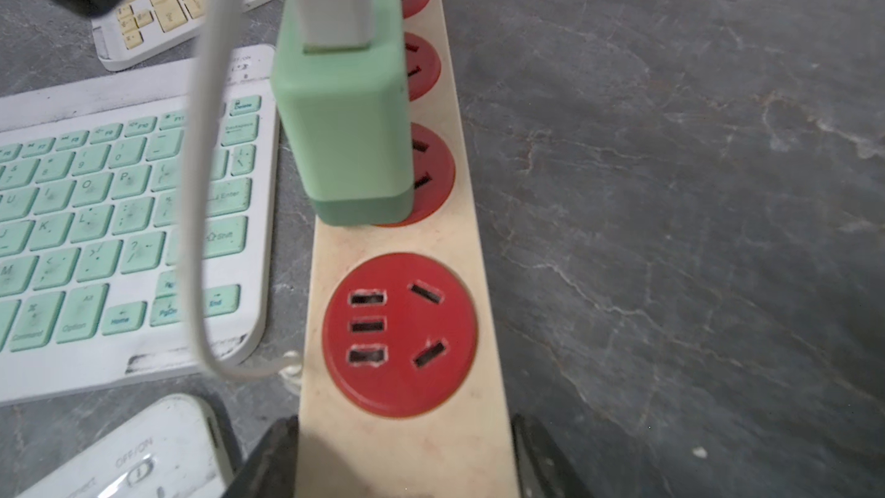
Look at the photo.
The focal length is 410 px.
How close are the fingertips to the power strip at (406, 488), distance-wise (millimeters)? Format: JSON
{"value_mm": 14}
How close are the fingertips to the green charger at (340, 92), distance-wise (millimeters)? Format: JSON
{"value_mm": 73}
